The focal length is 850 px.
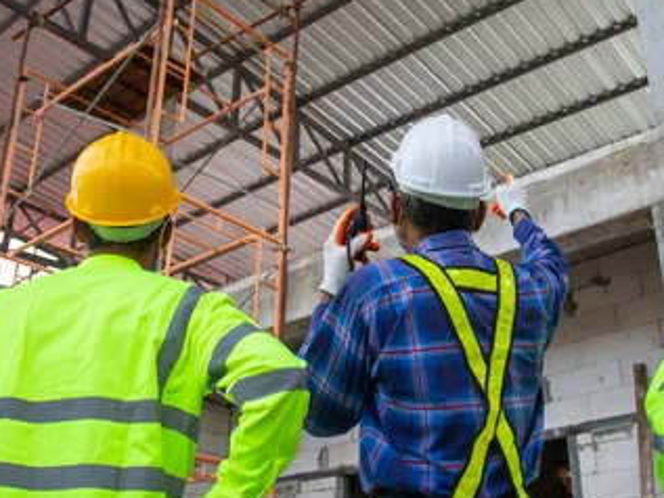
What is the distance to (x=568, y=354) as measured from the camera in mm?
7911

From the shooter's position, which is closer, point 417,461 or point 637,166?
point 417,461

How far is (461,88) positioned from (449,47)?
830 millimetres

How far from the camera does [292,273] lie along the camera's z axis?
806 cm

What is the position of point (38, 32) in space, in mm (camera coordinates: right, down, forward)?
(-4244, -3149, 12947)

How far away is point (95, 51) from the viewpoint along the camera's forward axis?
37.9 ft

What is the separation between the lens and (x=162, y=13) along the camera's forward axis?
8083 mm

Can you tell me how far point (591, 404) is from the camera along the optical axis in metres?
7.54

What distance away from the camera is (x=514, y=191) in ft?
9.34

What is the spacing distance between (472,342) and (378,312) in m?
0.23

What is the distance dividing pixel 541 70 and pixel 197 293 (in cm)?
1070

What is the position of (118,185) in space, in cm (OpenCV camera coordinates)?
(-50, -15, 208)

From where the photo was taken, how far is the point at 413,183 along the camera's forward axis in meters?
2.23

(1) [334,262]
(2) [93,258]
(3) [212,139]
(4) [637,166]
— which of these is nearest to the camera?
(2) [93,258]

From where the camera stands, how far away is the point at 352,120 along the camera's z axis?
43.9 feet

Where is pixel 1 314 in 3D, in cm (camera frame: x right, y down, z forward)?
(-70, 14, 187)

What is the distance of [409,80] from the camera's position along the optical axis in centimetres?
1235

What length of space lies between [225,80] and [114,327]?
1230 centimetres

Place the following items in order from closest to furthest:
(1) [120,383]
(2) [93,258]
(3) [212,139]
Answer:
(1) [120,383], (2) [93,258], (3) [212,139]

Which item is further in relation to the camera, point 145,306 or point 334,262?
point 334,262

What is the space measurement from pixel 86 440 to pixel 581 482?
21.4ft

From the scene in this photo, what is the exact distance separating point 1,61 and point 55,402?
13209mm

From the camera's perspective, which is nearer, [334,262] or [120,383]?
[120,383]
